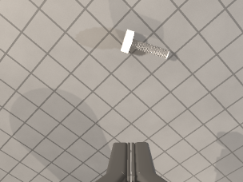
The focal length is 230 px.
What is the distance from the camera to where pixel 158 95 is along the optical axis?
231mm

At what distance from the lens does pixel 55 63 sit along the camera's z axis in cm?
22.1

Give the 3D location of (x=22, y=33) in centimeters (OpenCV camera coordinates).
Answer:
(-8.9, -5.2, 21.0)

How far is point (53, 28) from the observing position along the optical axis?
207 mm

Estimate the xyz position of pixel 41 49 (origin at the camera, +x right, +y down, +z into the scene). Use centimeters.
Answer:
(-7.5, -3.8, 21.6)

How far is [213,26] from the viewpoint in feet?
0.649

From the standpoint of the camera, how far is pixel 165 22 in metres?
0.199

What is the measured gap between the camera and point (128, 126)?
25.0cm

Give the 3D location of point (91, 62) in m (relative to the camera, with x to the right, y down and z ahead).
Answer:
(-0.028, -0.027, 0.218)

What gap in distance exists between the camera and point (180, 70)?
217 millimetres

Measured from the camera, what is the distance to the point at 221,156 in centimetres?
26.2

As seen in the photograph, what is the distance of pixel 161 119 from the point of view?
0.244m
